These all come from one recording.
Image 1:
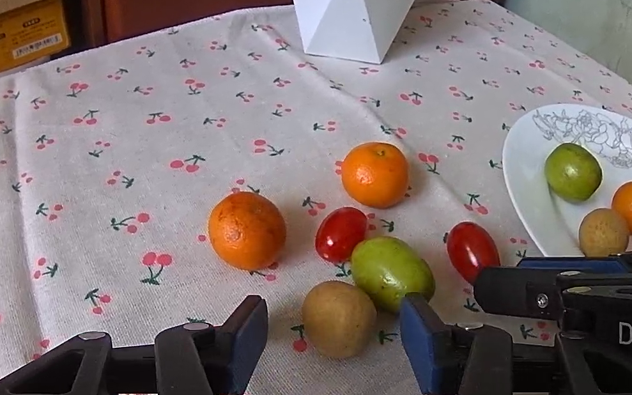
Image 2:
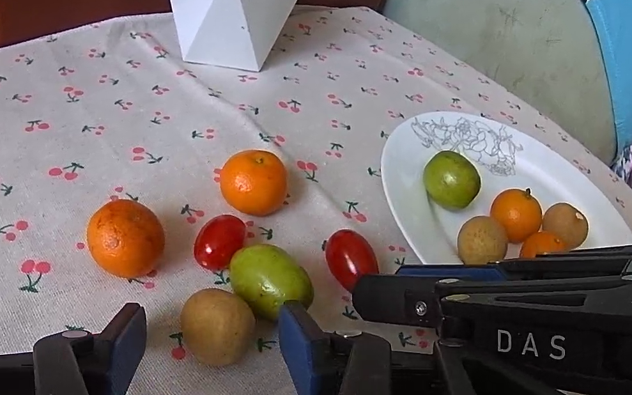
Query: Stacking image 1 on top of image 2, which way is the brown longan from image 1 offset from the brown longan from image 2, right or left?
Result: Right.
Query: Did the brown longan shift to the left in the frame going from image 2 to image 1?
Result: No.
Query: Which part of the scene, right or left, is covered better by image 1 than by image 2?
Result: Left.
